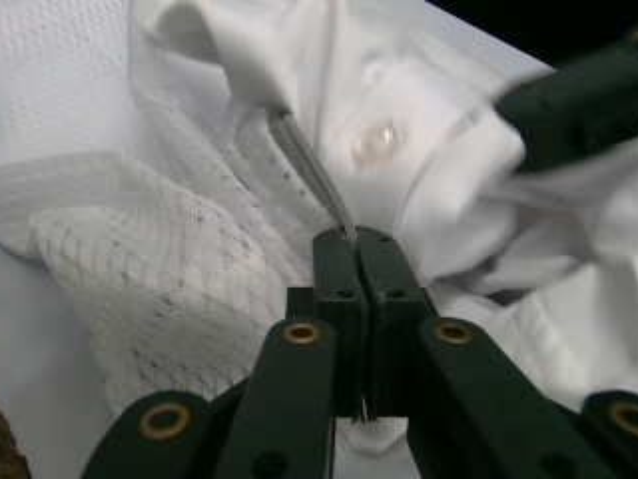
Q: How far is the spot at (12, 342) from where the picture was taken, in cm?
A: 15.3
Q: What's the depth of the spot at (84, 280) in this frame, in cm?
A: 12.6
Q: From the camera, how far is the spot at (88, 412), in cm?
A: 14.4
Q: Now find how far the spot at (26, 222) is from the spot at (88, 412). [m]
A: 0.082
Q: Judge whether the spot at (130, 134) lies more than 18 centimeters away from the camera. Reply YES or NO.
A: YES
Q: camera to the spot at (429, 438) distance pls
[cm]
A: 6.7
